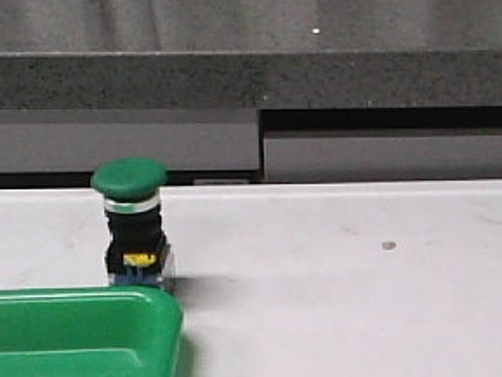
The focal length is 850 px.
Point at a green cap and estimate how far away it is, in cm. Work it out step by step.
Pixel: (131, 179)
Edge pixels: (92, 179), (165, 179)
Apparent span = 165 - 92 = 73 px
Physical span ~ 3.6 cm
Distance = focal length * physical span / apparent span = 850 * 3.6 / 73 = 41.9 cm
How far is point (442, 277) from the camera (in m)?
0.489
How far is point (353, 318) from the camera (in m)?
0.454
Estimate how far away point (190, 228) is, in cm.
54.4
